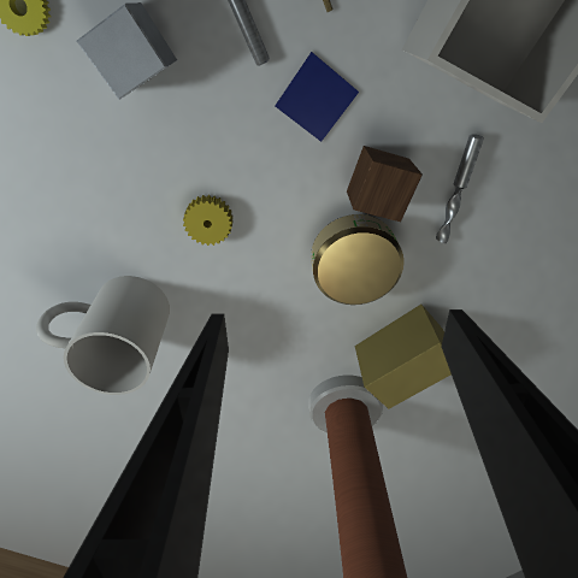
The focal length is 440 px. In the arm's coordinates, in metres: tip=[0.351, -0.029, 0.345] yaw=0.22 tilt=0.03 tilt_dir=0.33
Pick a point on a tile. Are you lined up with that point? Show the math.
Tile: pixel (316, 96)
Spot straight below the gripper: (291, 98)
Offset right in the image ≈ 0.020 m
Offset up in the image ≈ 0.001 m
Image right, in the arm's axes = (cos(yaw), sin(yaw)) = (cos(0.22), sin(0.22)) = (0.976, 0.218)
Image up, in the arm's axes = (-sin(yaw), cos(yaw)) = (-0.218, 0.976)
Move = offset right × image right + offset up × image up = 0.020 × (0.976, 0.218) + 0.001 × (-0.218, 0.976) = (0.019, 0.005) m
Goal = tip + move = (0.351, -0.029) + (0.019, 0.005) = (0.370, -0.024) m
Length of the move = √(0.019² + 0.005²) = 0.01965 m
Lined up (within 0.02 m)? 0.01965 < 0.02, so yes
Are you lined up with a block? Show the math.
Block: pixel (127, 48)
Spot straight below the gripper: (291, 98)
Offset right in the image ≈ -0.112 m
Offset up in the image ≈ 0.043 m
Image right, in the arm's axes = (cos(yaw), sin(yaw)) = (cos(0.22), sin(0.22)) = (0.976, 0.218)
Image up, in the arm's axes = (-sin(yaw), cos(yaw)) = (-0.218, 0.976)
Move = offset right × image right + offset up × image up = -0.112 × (0.976, 0.218) + 0.043 × (-0.218, 0.976) = (-0.119, 0.018) m
Goal = tip + move = (0.351, -0.029) + (-0.119, 0.018) = (0.232, -0.011) m
Length of the move = √((-0.119)² + 0.018²) = 0.120 m
Lined up (within 0.02 m)? 0.120 ≥ 0.02, so no
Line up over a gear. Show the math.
Gear: pixel (208, 219)
Spot straight below the gripper: (291, 98)
Offset right in the image ≈ -0.077 m
Offset up in the image ≈ -0.098 m
Image right, in the arm's axes = (cos(yaw), sin(yaw)) = (cos(0.22), sin(0.22)) = (0.976, 0.218)
Image up, in the arm's axes = (-sin(yaw), cos(yaw)) = (-0.218, 0.976)
Move = offset right × image right + offset up × image up = -0.077 × (0.976, 0.218) + (-0.098) × (-0.218, 0.976) = (-0.054, -0.112) m
Goal = tip + move = (0.351, -0.029) + (-0.054, -0.112) = (0.297, -0.141) m
Length of the move = √((-0.054)² + (-0.112)²) = 0.124 m
Lined up already (within 0.02 m)? 0.124 ≥ 0.02, so no
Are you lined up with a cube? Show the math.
Cube: pixel (383, 183)
Spot straight below the gripper: (291, 98)
Offset right in the image ≈ 0.072 m
Offset up in the image ≈ -0.059 m
Image right, in the arm's axes = (cos(yaw), sin(yaw)) = (cos(0.22), sin(0.22)) = (0.976, 0.218)
Image up, in the arm's axes = (-sin(yaw), cos(yaw)) = (-0.218, 0.976)
Move = offset right × image right + offset up × image up = 0.072 × (0.976, 0.218) + (-0.059) × (-0.218, 0.976) = (0.083, -0.042) m
Goal = tip + move = (0.351, -0.029) + (0.083, -0.042) = (0.434, -0.071) m
Length of the move = √(0.083² + (-0.042)²) = 0.093 m
Lined up (within 0.02 m)? 0.093 ≥ 0.02, so no
